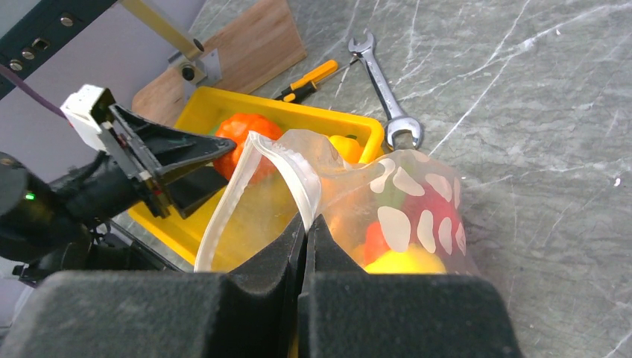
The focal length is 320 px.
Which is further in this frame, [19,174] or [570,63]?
[570,63]

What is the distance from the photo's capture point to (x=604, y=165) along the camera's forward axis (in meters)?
0.300

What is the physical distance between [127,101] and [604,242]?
0.910 meters

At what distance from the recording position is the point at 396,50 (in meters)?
0.467

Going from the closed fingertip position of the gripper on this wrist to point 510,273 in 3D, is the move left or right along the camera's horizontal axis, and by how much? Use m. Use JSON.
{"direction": "right", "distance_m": 0.184}

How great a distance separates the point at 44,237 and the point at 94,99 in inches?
5.72

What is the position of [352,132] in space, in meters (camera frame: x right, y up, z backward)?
(0.037, 0.054, -0.391)

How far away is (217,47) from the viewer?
669 mm

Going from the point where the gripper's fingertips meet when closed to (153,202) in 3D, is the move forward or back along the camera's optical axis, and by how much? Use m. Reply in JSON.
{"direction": "forward", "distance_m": 0.164}

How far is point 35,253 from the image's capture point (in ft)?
0.910

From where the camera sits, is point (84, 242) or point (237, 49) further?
point (237, 49)

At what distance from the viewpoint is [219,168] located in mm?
355

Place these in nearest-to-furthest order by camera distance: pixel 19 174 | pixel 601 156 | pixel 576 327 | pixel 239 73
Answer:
pixel 19 174 → pixel 576 327 → pixel 601 156 → pixel 239 73

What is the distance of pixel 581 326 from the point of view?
0.874 feet

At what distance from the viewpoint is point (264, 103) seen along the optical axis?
46.3cm

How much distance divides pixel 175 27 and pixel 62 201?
381 millimetres

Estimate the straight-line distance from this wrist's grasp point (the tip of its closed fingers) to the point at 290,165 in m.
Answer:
0.027

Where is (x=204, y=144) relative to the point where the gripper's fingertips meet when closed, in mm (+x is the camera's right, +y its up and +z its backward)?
(-113, 52, -179)

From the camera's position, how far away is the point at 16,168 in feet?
0.747

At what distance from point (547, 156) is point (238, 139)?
0.328 metres

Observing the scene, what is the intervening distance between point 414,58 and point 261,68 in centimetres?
27.0

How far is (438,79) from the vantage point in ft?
1.366

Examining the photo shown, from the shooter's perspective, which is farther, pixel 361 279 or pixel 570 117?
pixel 570 117

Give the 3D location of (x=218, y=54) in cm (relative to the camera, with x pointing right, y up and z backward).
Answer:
(-21.1, 25.2, -65.8)

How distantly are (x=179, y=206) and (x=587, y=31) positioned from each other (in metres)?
0.488

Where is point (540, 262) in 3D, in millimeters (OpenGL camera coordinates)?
(202, -79, -295)

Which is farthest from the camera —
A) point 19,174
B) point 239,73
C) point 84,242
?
point 239,73
